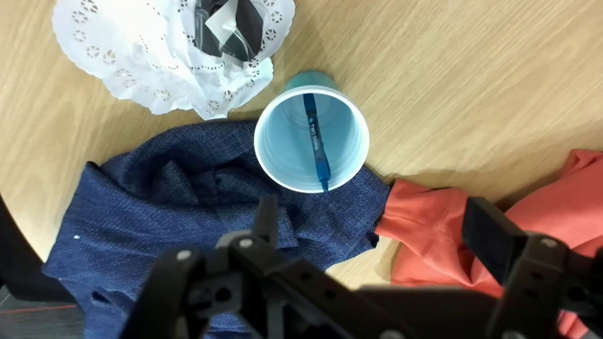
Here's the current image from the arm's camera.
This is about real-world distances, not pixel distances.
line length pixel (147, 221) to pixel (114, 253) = 3.0in.
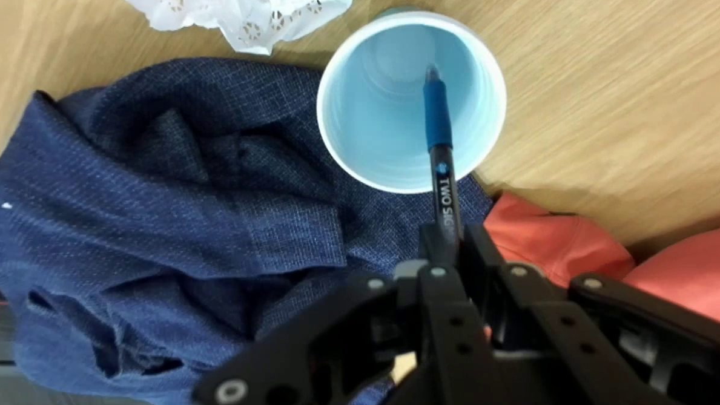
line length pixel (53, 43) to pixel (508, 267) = 14.6in.
